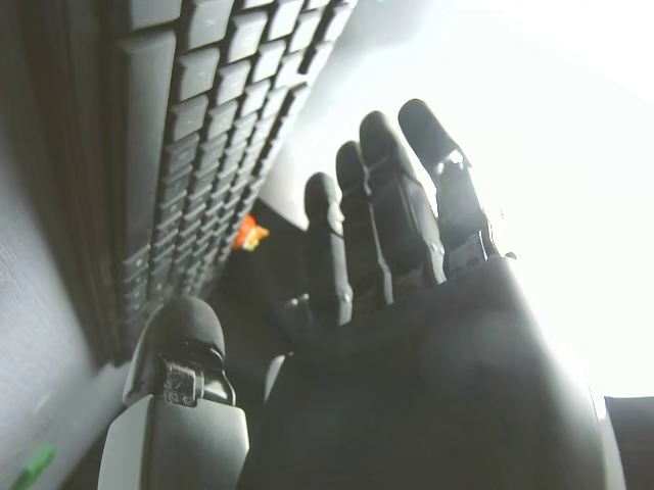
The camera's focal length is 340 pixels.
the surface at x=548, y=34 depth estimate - 35.9 cm.
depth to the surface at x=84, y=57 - 8.3 cm.
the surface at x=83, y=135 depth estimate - 10.1 cm.
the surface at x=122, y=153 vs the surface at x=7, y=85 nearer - The surface at x=7, y=85.
